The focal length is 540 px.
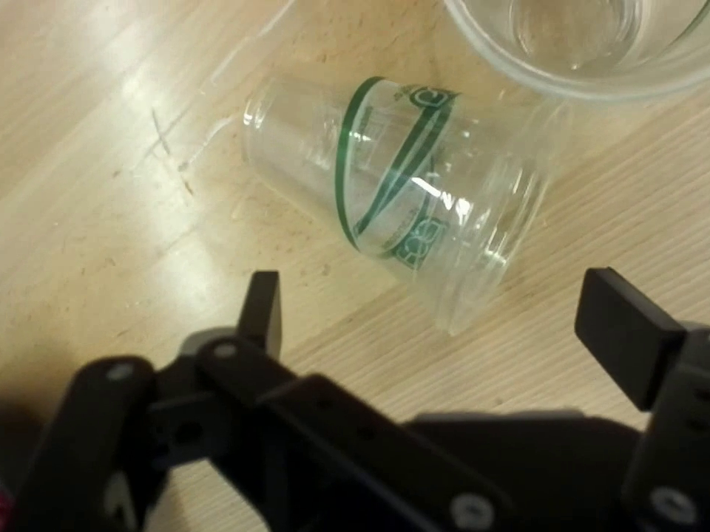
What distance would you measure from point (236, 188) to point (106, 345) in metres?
0.13

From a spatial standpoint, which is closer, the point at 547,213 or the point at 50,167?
the point at 547,213

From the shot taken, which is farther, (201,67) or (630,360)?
(201,67)

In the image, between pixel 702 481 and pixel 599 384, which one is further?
pixel 599 384

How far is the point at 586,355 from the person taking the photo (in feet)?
0.86

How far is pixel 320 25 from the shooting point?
0.28 metres

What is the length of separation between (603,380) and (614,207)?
0.08m

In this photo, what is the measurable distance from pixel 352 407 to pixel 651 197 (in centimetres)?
21.9

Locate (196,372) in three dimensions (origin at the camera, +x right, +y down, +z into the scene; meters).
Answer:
(-0.031, 0.021, 0.105)

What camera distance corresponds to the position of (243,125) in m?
0.29

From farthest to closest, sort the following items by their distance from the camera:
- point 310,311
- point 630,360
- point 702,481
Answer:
point 310,311 → point 630,360 → point 702,481

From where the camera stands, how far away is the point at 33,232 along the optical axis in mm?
340

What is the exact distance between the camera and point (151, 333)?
0.33 m

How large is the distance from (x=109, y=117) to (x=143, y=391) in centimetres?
26.6

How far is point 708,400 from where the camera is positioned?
8.6cm

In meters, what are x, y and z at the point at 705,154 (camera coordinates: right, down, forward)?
(0.155, -0.050, 0.242)

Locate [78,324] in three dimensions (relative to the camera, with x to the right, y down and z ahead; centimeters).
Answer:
(-17.4, 3.7, 34.1)

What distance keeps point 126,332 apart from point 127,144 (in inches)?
4.47

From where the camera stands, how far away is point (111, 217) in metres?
0.32

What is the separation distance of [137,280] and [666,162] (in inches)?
11.32

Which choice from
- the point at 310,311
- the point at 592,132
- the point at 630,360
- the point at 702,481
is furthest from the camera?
the point at 310,311

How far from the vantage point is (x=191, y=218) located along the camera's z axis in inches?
12.14

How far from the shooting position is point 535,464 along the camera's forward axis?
0.08 m
